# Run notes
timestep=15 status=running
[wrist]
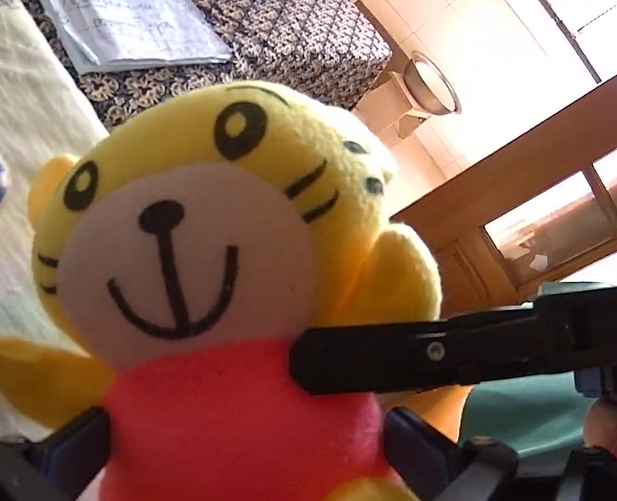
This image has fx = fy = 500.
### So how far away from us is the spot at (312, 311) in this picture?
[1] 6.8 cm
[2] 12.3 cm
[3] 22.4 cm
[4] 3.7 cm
2

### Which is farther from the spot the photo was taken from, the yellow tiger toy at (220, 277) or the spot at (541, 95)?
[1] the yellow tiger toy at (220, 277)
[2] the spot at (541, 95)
2

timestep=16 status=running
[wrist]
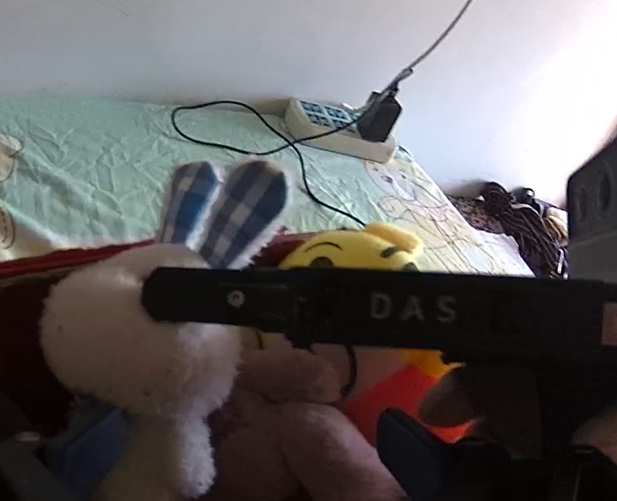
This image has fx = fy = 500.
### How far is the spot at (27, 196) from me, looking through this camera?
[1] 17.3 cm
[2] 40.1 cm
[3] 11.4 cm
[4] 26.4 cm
2

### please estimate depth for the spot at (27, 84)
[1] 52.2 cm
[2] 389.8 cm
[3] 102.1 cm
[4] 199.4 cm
1

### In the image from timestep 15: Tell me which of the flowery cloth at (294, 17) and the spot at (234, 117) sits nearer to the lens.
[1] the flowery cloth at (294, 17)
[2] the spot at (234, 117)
2

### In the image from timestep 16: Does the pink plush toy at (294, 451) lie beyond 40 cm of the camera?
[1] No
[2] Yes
1

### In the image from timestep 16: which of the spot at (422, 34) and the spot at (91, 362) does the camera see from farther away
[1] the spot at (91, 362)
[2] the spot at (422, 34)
2

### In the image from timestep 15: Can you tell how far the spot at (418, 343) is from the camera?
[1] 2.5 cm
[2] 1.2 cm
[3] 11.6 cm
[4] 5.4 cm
3

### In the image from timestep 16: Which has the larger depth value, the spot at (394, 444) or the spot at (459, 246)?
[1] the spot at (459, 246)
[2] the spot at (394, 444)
1

